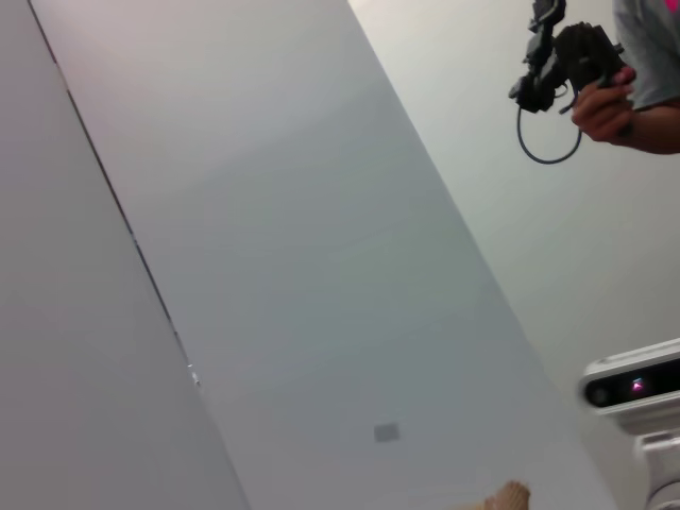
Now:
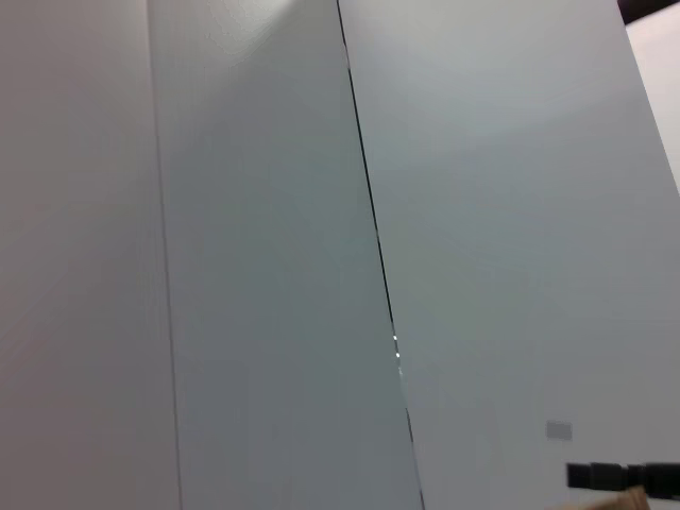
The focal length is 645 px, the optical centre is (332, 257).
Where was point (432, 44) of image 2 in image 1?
[162, 54]
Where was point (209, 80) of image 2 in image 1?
out of view
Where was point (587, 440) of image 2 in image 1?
[414, 439]
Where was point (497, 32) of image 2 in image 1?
[231, 36]
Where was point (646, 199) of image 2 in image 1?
[416, 191]
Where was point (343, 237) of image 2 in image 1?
[112, 291]
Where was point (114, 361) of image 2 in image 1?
out of view
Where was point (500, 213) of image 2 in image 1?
[280, 228]
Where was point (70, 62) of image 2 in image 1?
out of view
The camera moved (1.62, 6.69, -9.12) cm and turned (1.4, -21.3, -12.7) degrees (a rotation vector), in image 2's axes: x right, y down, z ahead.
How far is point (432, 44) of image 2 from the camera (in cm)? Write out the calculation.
Same point in image 1: (162, 54)
Lens distortion: small
With the camera's turn undone = (162, 54) rotated by (-1.4, 21.3, 12.7) degrees = (450, 69)
Shift in y = 69 − 44 = 25 px
Pixels from centre = 69 − 257 = -188 px
Depth = (focal length × move down − pixels from centre × move ahead) ÷ shift = (645 × 6.69 − (-188) × (-9.12)) ÷ 25 = (4315.05 − 1714.56) ÷ 25 = 2600.49 ÷ 25 = 104.0 cm
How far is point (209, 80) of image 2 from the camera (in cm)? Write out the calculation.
Same point in image 1: out of view, so can't triangulate
Estimated depth ≈ 81.5 cm
